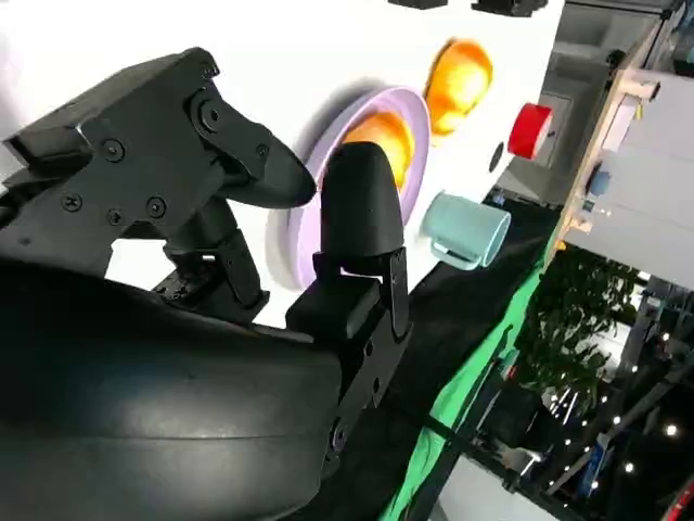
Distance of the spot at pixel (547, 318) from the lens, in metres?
The estimated depth of the spot at pixel (547, 318) from the camera is 3.727 metres.
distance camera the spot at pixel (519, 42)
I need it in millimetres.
From the viewpoint of this photo, the spot at pixel (519, 42) is 583 millimetres away.
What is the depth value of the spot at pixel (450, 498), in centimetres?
The distance between the lens and the spot at pixel (450, 498) is 161.1 centimetres.
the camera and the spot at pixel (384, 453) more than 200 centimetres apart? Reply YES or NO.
NO
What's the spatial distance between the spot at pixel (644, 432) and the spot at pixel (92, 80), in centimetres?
The direct distance between the spot at pixel (644, 432) and the spot at pixel (92, 80) works out to 477.0 centimetres.
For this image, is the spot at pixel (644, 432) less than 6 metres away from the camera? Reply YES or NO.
YES
